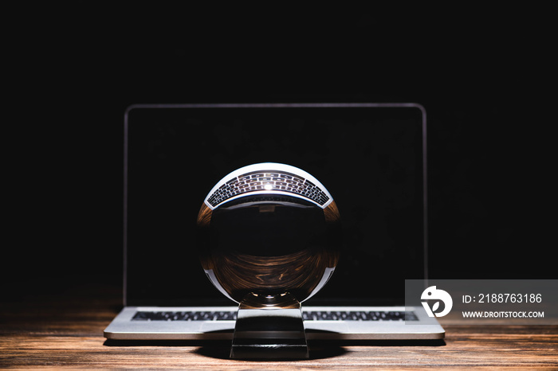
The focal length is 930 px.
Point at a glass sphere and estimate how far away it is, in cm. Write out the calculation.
Location: (269, 233)
Endpoints: (199, 236), (339, 230)
Size in pixels = √((339 − 199)² + (236 − 230)²) = 140 px
True size ≈ 11.6 cm
Distance from the camera = focal length × true size / size in pixels = 930 × 11.6 / 140 = 77.1 cm
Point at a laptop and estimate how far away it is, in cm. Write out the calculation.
Location: (308, 144)
Endpoints: (123, 218), (425, 206)
Size in pixels = √((425 − 123)² + (218 − 206)²) = 302 px
True size ≈ 30.6 cm
Distance from the camera = focal length × true size / size in pixels = 930 × 30.6 / 302 = 94.2 cm
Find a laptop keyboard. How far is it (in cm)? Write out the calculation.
Location: (306, 315)
Endpoints: (134, 318), (416, 318)
Size in pixels = 416 − 134 = 282 px
True size ≈ 26.5 cm
Distance from the camera = focal length × true size / size in pixels = 930 × 26.5 / 282 = 87.4 cm
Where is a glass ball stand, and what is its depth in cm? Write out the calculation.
Location: (269, 328)
Endpoints: (234, 329), (304, 327)
Size in pixels = √((304 − 234)² + (329 − 327)²) = 70 px
True size ≈ 5.8 cm
Distance from the camera = focal length × true size / size in pixels = 930 × 5.8 / 70 = 77.1 cm
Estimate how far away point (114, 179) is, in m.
1.25
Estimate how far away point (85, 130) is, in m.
1.24
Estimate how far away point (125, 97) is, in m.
1.23
